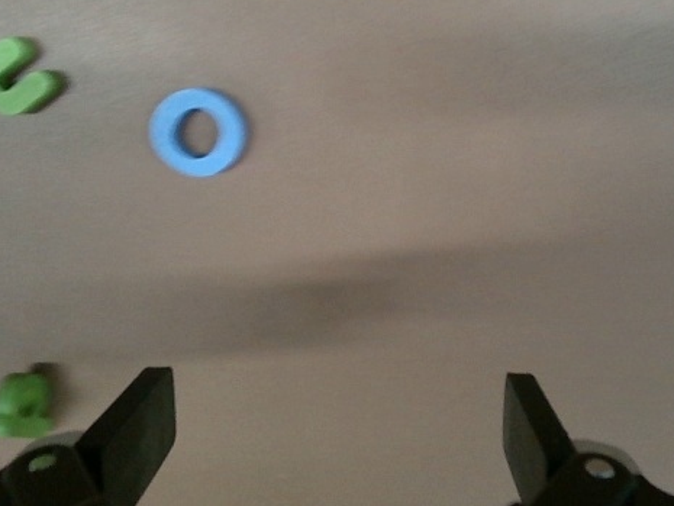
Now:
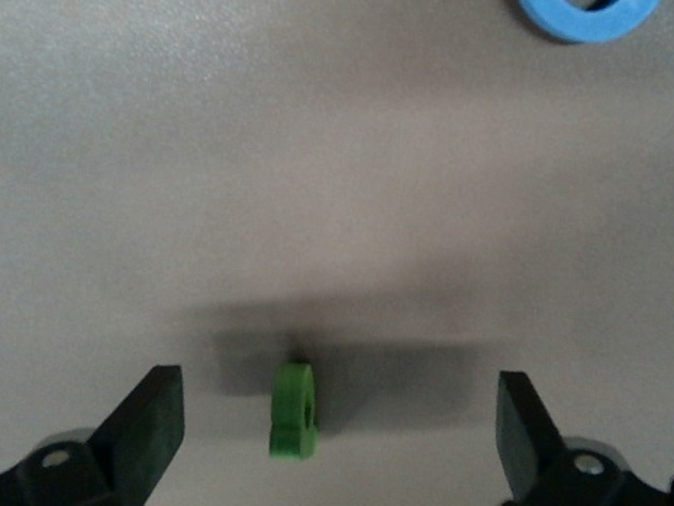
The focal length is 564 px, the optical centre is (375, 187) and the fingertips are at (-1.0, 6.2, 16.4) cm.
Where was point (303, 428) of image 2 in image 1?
[14, 417]
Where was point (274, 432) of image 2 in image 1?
out of view
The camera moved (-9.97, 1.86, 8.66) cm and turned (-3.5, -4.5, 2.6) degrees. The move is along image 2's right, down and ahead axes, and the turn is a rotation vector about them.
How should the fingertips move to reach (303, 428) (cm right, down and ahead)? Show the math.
Match in image 1: (14, 417)
Lens distortion: small
Without the rotation = (14, 417) rotated by (3.5, 4.5, -2.6) degrees = (90, 383)
Disparity in x = 90 - 303 = -213 px
Pixels from centre = 90 - 375 = -285 px
Depth = (focal length * move right - pixels from centre * move ahead) / disparity = (564 * (-9.97) - (-285) * 8.66) / (-213) = (-5623.08 - (-2468.1)) / (-213) = -3154.98 / (-213) = 14.8 cm
Right of the camera = (x - centre x) * depth / focal length = (303 - 375) * 14.8 / 564 = -1.9 cm
Down from the camera = (y - centre y) * depth / focal length = (428 - 187) * 14.8 / 564 = 6.3 cm
Offset = (right, down, depth) - fingertips = (-1.9, 6.3, 14.8) - (-1.0, 6.2, 16.4) = (-0.9, 0.1, -1.6) cm
Between the fingers? yes
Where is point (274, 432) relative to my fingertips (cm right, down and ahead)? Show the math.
Match in image 1: out of view, so can't triangulate
Depth by eye: about 14.5 cm
Right of the camera = (x - centre x) * depth / focal length = (274 - 375) * 14.5 / 564 = -2.6 cm
Down from the camera = (y - centre y) * depth / focal length = (432 - 187) * 14.5 / 564 = 6.3 cm
Offset = (right, down, depth) - fingertips = (-2.6, 6.3, 14.5) - (-1.0, 6.2, 16.4) = (-1.6, 0.1, -1.9) cm
Between the fingers? yes
